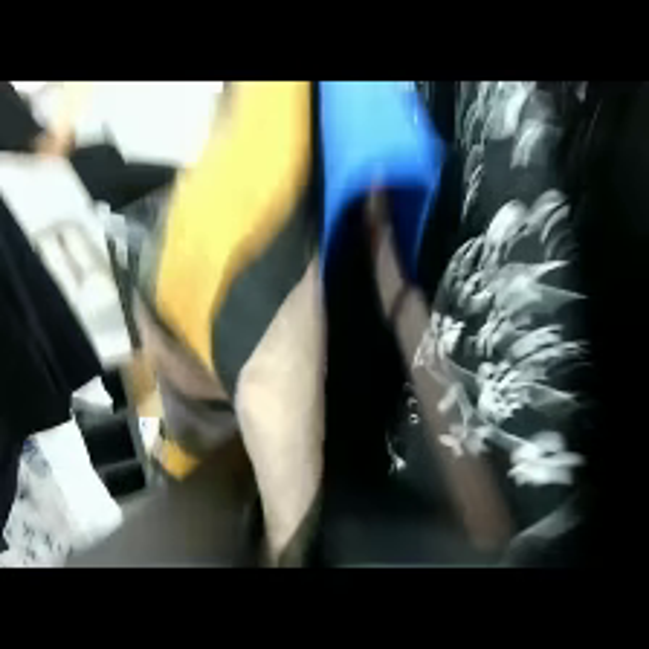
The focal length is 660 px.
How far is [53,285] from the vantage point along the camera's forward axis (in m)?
1.145

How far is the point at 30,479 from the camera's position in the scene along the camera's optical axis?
128.3cm

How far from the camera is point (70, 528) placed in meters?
1.372

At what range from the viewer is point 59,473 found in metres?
1.387

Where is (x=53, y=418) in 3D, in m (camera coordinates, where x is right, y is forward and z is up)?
(-0.408, 1.190, -0.106)

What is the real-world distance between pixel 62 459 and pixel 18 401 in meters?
0.320

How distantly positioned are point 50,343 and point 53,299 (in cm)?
7.9

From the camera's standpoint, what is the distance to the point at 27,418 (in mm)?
1152

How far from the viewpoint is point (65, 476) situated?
4.619 ft

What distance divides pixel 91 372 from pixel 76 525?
34.5 centimetres

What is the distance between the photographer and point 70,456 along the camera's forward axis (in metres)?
1.448

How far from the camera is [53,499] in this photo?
134.4cm

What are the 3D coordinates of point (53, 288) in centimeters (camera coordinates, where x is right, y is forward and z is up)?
(-39.2, 114.5, 12.2)

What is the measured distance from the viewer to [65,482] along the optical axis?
1.403 m

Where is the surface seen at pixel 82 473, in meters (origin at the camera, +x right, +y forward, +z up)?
(-0.442, 1.478, -0.255)

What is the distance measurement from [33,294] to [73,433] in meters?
0.473
